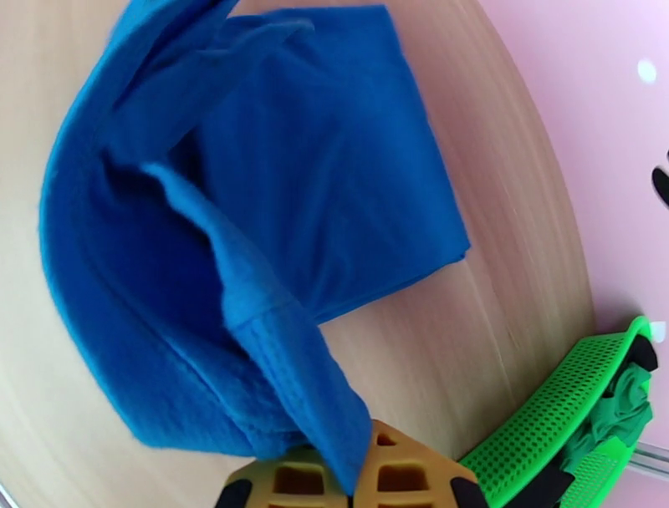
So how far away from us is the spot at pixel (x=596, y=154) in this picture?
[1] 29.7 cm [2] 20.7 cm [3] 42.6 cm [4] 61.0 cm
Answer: 1
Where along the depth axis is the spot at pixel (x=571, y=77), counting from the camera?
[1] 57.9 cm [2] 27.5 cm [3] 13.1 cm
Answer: 2
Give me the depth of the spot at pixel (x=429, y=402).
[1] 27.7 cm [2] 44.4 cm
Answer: 1
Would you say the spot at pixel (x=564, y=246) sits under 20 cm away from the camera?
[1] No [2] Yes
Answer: 1
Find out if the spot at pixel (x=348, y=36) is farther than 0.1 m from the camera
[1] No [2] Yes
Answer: 2
